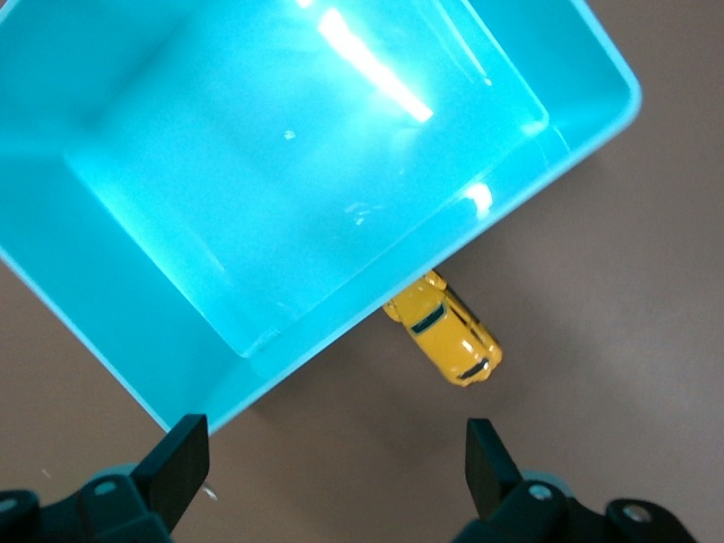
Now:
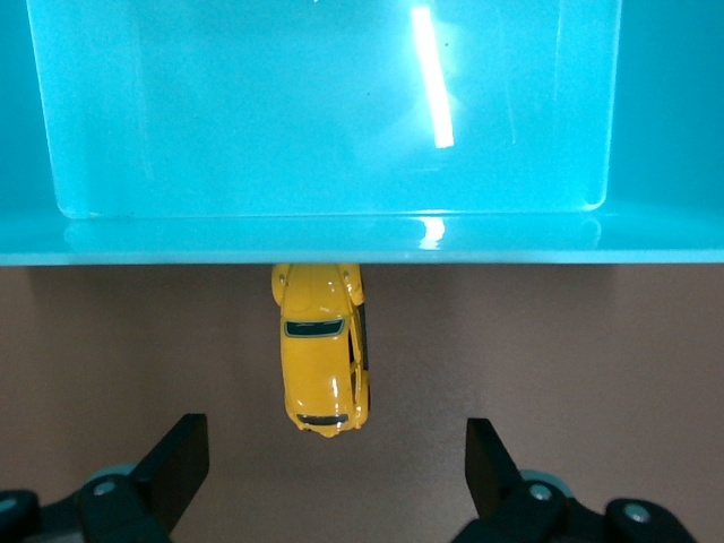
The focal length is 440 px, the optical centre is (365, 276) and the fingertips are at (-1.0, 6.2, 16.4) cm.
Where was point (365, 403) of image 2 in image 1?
[493, 342]
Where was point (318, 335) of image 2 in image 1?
[434, 322]
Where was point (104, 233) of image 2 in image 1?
[275, 353]
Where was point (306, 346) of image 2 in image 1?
[432, 333]
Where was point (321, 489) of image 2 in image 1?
[507, 415]
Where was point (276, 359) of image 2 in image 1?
[420, 353]
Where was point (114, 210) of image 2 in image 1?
[269, 335]
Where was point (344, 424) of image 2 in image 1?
[489, 364]
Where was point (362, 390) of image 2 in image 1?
[485, 336]
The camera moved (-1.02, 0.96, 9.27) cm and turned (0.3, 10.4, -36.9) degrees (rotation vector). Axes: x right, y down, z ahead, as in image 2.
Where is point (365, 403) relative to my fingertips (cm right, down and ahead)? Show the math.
Same point in image 1: (493, 342)
Lens distortion: small
With the camera's turn undone = (493, 342) rotated by (-0.3, -10.4, 36.9) degrees = (352, 380)
Disparity in y = 380 - 403 = -23 px
Pixels from centre = 380 - 276 = 104 px
Depth = (focal length · move down - pixels from centre · move ahead) / disparity = (440 · 0.96 - 104 · 9.27) / (-23) = (422.4 - 964.08) / (-23) = -541.68 / (-23) = 23.6 cm
Right of the camera = (x - centre x) · depth / focal length = (365 - 365) · 23.6 / 440 = 0.0 cm
Down from the camera = (y - centre y) · depth / focal length = (403 - 276) · 23.6 / 440 = 6.8 cm
Offset = (right, down, depth) - fingertips = (0.0, 6.8, 23.6) - (-1.0, 6.2, 16.4) = (1.0, 0.6, 7.2) cm
Between the fingers? no
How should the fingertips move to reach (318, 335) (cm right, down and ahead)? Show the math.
Same point in image 1: (434, 322)
Lens distortion: small
With the camera's turn undone = (434, 322) rotated by (-0.3, -10.4, 36.9) degrees = (317, 331)
Disparity in y = 331 - 335 = -4 px, too small to triangulate
Estimated depth ≈ 21.9 cm
Right of the camera = (x - centre x) · depth / focal length = (318 - 365) · 21.9 / 440 = -2.3 cm
Down from the camera = (y - centre y) · depth / focal length = (335 - 276) · 21.9 / 440 = 2.9 cm
Offset = (right, down, depth) - fingertips = (-2.3, 2.9, 21.9) - (-1.0, 6.2, 16.4) = (-1.3, -3.3, 5.5) cm
Between the fingers? no
